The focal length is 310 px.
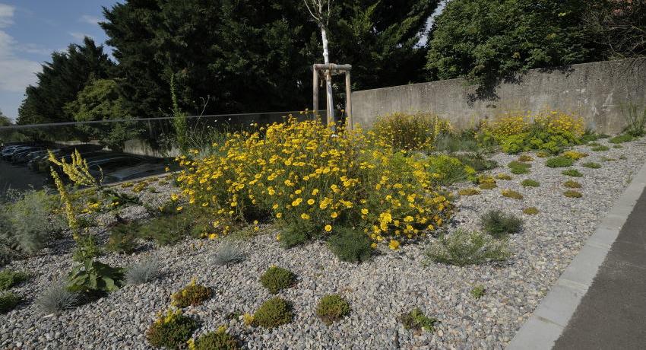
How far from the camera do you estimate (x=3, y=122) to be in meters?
43.0

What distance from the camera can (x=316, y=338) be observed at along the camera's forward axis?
7.10 feet

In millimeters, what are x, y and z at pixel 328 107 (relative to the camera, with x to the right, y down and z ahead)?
(126, -1481, 6859)

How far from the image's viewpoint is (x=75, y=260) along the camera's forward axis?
3285 millimetres

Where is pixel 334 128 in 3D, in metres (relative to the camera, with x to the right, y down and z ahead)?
(0.19, -0.78, 5.28)

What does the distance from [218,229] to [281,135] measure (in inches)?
60.7

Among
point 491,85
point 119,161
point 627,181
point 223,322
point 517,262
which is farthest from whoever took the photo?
point 491,85

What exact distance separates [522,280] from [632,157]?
16.7ft

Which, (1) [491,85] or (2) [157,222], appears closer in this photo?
(2) [157,222]

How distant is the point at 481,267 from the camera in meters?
2.86

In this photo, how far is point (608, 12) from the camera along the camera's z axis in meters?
7.33

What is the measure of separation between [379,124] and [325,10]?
632 centimetres

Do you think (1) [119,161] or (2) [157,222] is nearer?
(2) [157,222]

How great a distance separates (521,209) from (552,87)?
5.74m

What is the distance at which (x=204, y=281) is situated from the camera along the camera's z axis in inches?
113

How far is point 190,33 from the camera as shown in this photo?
35.7ft

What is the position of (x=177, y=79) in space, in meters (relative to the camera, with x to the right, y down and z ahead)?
(-5.04, -3.30, 10.78)

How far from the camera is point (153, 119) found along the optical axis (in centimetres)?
745

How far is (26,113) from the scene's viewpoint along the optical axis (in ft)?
117

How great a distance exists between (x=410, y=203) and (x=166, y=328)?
8.19ft

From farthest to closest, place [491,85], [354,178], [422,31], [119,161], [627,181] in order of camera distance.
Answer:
1. [422,31]
2. [491,85]
3. [119,161]
4. [627,181]
5. [354,178]

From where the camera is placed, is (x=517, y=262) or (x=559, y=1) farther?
(x=559, y=1)

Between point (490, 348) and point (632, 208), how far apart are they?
3.25 m
